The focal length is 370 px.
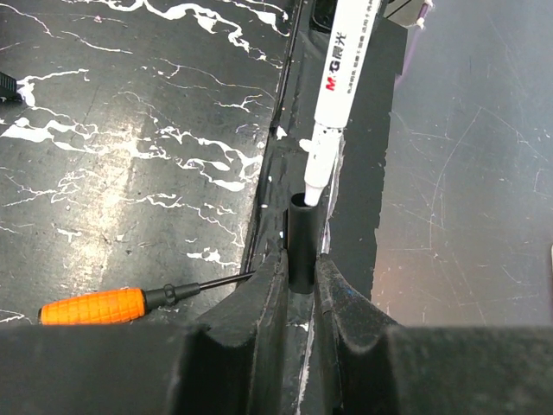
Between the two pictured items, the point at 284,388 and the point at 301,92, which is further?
the point at 301,92

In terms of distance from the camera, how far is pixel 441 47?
434mm

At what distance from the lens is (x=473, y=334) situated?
32mm

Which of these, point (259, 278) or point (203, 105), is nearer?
point (259, 278)

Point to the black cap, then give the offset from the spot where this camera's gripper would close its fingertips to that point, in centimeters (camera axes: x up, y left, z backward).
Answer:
(301, 225), offset (1.3, 0.1, 1.9)

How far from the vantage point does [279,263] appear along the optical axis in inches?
4.96

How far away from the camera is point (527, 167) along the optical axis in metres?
0.44

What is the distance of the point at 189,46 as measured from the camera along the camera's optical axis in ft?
1.13

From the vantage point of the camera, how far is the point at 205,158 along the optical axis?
329mm

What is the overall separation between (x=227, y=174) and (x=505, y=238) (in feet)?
1.06

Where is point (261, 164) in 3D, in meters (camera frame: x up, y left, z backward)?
(0.039, 0.013, -0.343)

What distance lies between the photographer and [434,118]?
410mm

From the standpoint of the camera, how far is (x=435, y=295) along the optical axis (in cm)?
36.7

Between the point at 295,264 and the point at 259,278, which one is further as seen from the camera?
the point at 295,264

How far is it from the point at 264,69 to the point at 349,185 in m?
0.14

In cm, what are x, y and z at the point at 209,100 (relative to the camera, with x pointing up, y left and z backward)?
(9.5, 5.9, -34.0)

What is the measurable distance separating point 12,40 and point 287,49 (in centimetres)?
22.8
